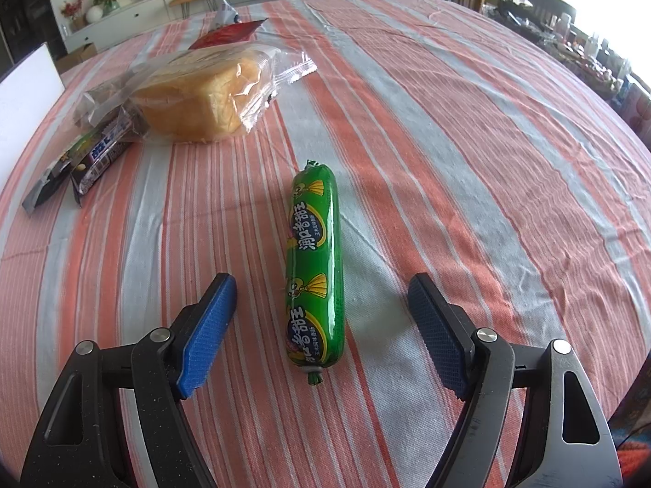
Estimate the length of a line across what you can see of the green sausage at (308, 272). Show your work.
Physical size ≈ 2.1 cm
Edges: (286, 272), (342, 272)
Size in pixels = 342 − 286 = 56 px
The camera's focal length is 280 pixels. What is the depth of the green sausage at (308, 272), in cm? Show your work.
Distance from the camera = focal length × physical size / size in pixels = 280 × 2.1 / 56 = 10.5 cm
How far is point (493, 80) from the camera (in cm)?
24.8
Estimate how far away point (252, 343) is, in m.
0.106
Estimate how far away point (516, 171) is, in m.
0.165
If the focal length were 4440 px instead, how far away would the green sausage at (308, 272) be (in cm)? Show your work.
Distance from the camera = focal length × physical size / size in pixels = 4440 × 2.1 / 56 = 166.5 cm
